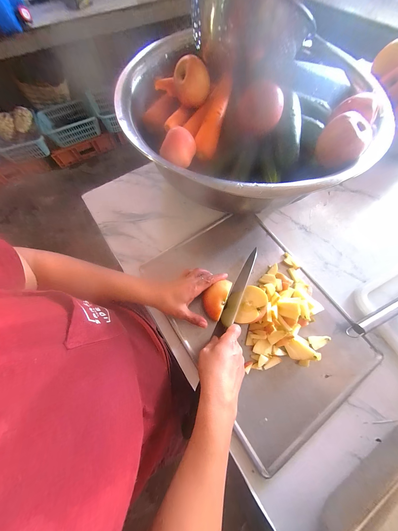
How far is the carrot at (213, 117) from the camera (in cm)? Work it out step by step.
Endpoints: (226, 73), (204, 160)
Physical size: about 20.2 cm
Size in the image = sqrt((226 - 204)^2 + (160 - 73)^2) = 90 px
Focal length: about 170 px
Depth = focal length * physical size / size in the image = 170 * 20.2 / 90 = 38.2 cm
